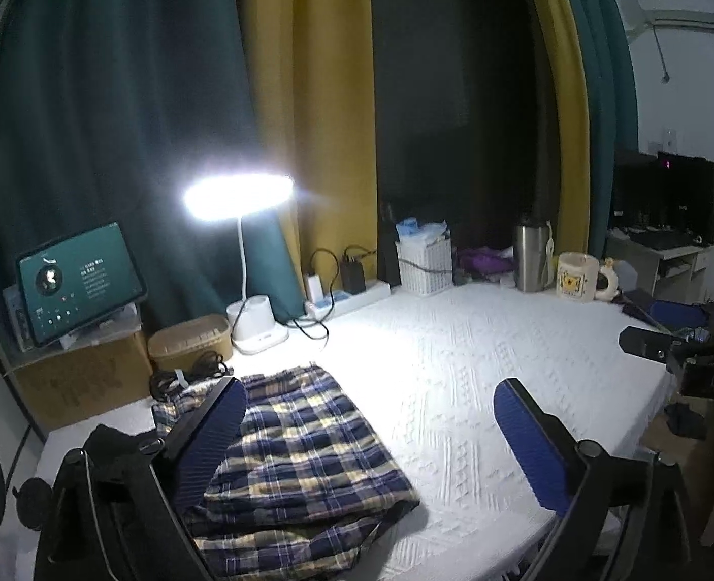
Query: whats closer to the camera the surface at (425, 320) or the surface at (573, 334)
Result: The surface at (573, 334).
Query: Can you tell if the surface at (190, 264) is more than 32 in away from the camera?
Result: No.
Query: Is the surface at (465, 36) less than 20 in out from the lens?
Result: No.
Query: Report the depth value at the surface at (153, 356). (Unit: inches) A rough figure will do.
Result: Approx. 18 in.
